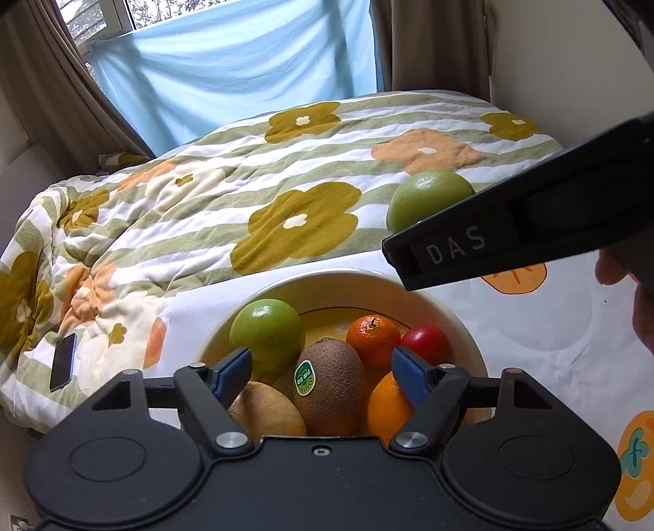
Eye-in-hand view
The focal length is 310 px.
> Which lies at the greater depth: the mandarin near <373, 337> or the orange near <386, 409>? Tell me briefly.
It's the mandarin.
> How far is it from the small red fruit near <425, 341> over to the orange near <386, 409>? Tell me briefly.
Estimated: 5.4 centimeters.
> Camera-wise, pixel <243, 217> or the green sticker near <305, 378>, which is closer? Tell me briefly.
Closer: the green sticker near <305, 378>
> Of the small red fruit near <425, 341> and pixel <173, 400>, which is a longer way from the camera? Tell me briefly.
The small red fruit near <425, 341> is further away.
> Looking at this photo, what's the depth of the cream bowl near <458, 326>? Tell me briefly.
18.1 centimeters, roughly.
